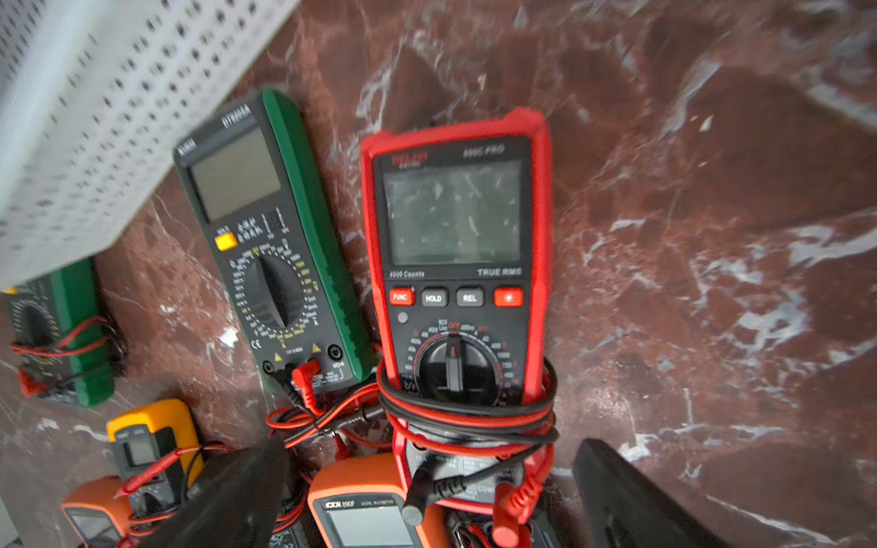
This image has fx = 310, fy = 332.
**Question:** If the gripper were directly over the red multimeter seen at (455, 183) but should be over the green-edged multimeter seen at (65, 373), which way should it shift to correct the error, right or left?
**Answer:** left

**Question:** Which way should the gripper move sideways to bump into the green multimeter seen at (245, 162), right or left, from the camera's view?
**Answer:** left

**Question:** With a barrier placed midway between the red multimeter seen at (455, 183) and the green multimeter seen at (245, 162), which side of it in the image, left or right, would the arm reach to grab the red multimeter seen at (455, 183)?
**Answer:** right

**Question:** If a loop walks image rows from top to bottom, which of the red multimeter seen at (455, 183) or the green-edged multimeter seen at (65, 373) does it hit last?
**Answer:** the green-edged multimeter

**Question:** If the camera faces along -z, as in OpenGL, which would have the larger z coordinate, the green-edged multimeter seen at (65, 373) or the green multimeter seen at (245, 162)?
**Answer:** the green multimeter

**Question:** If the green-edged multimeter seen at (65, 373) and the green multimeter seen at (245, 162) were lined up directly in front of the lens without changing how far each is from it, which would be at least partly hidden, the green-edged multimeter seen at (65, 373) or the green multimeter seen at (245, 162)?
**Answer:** the green-edged multimeter

